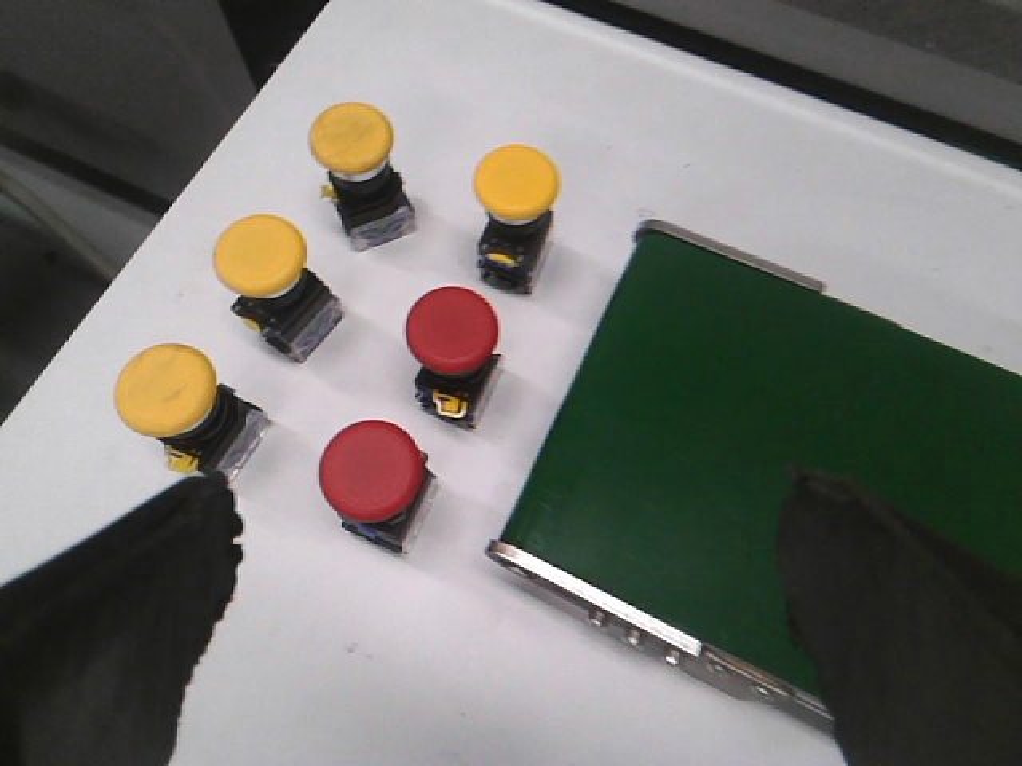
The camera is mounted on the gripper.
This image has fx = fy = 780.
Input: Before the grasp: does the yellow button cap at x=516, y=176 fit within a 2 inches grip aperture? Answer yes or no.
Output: yes
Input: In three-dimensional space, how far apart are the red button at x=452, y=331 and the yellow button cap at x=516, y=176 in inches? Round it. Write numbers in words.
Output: three inches
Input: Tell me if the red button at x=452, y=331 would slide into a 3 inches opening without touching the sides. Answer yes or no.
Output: yes
